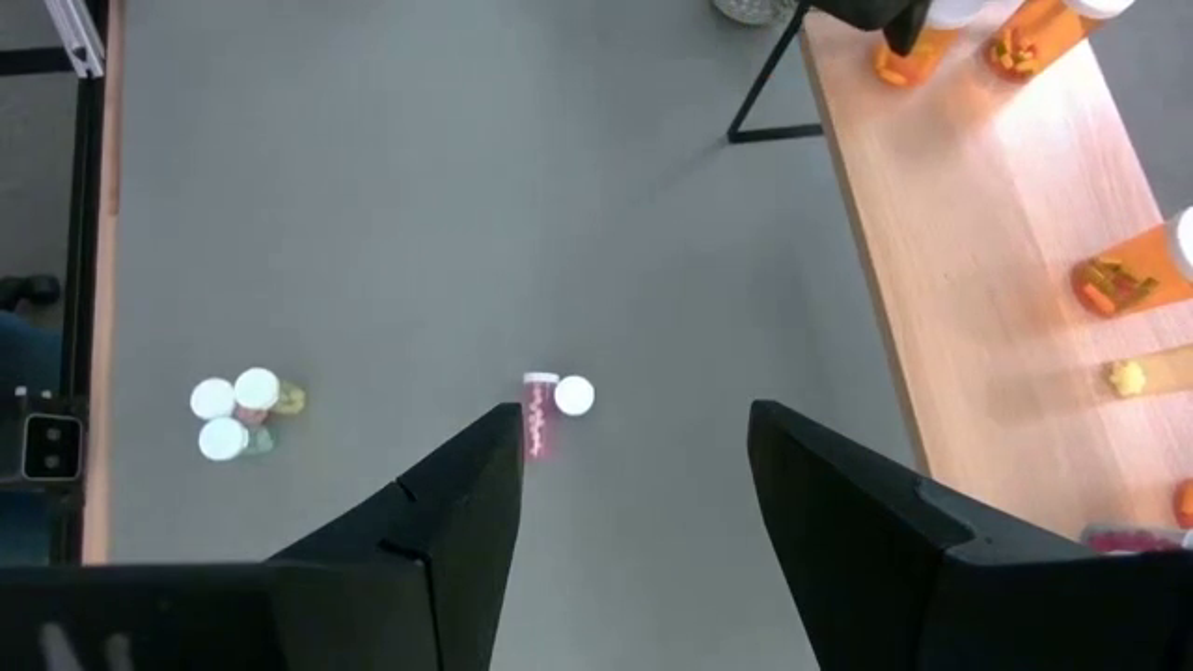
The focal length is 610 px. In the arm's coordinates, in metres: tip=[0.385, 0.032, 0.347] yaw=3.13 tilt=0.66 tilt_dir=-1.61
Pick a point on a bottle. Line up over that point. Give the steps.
Bottle: pixel (1046, 28)
Where the gripper would land: (595, 499)
Gap right in the picture ~ 0.260 m
Gap up in the picture ~ 0.263 m
Picture right, in the arm's axes = (cos(yaw), sin(yaw)) = (cos(3.13), sin(3.13)) = (-1.000, 0.012)
Picture up, in the arm's axes = (-sin(yaw), cos(yaw)) = (-0.012, -1.000)
Move = gap right * picture right + gap up * picture up = 0.260 * (-1.000, 0.012) + 0.263 * (-0.012, -1.000) = (-0.263, -0.260) m
New position = tip + move = (0.385, 0.032) + (-0.263, -0.260) = (0.122, -0.228) m
Length of the move = sqrt((-0.263)**2 + (-0.260)**2) = 0.370 m
Lined up before moving (within 0.02 m)? 0.370 >= 0.02, so no
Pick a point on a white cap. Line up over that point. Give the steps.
White cap: pixel (226, 435)
Where the gripper would land: (595, 499)
Gap right in the picture ~ -0.236 m
Gap up in the picture ~ 0.034 m
Picture right, in the arm's axes = (cos(yaw), sin(yaw)) = (cos(3.13), sin(3.13)) = (-1.000, 0.012)
Picture up, in the arm's axes = (-sin(yaw), cos(yaw)) = (-0.012, -1.000)
Move = gap right * picture right + gap up * picture up = -0.236 * (-1.000, 0.012) + 0.034 * (-0.012, -1.000) = (0.236, -0.037) m
New position = tip + move = (0.385, 0.032) + (0.236, -0.037) = (0.621, -0.005) m
Length of the move = sqrt(0.236**2 + (-0.037)**2) = 0.239 m
Lined up before moving (within 0.02 m)? 0.239 >= 0.02, so no
